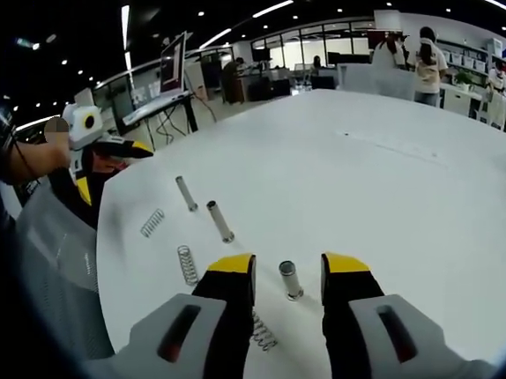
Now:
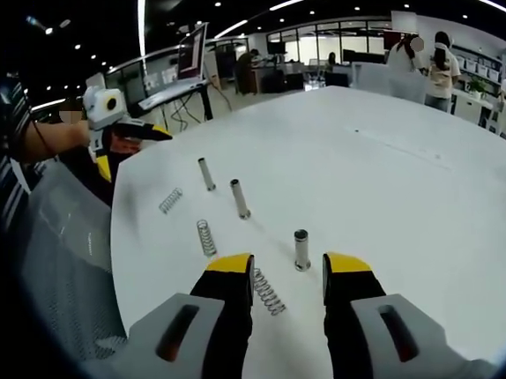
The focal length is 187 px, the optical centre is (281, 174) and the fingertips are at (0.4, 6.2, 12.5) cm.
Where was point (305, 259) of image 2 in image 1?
[296, 287]
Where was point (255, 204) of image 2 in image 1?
[238, 225]
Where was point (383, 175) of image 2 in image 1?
[377, 181]
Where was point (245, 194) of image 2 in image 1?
[225, 216]
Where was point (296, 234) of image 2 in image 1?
[281, 266]
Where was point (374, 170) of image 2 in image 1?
[367, 176]
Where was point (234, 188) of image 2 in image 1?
[212, 210]
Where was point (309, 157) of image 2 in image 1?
[296, 166]
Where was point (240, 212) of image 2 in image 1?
[223, 235]
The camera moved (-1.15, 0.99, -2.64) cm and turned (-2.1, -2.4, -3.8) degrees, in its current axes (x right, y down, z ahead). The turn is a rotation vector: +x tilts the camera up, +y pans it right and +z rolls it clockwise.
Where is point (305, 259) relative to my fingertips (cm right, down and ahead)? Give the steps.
Match in image 1: (296, 287)
Lens distortion: too large to triangulate
Depth by eye ≈ 16.3 cm
Right of the camera ≈ 2.2 cm
Down from the camera ≈ 8.1 cm
From the fingertips = (right, down, depth) - fingertips = (2.2, 8.1, 16.3) - (0.4, 6.2, 12.5) = (1.8, 1.9, 3.8) cm
Between the fingers? no
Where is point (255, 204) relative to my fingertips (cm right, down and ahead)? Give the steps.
Match in image 1: (238, 225)
Lens distortion: too large to triangulate
Depth by eye ≈ 26.2 cm
Right of the camera ≈ -3.8 cm
Down from the camera ≈ 4.4 cm
From the fingertips = (right, down, depth) - fingertips = (-3.8, 4.4, 26.2) - (0.4, 6.2, 12.5) = (-4.2, -1.8, 13.7) cm
Between the fingers? no
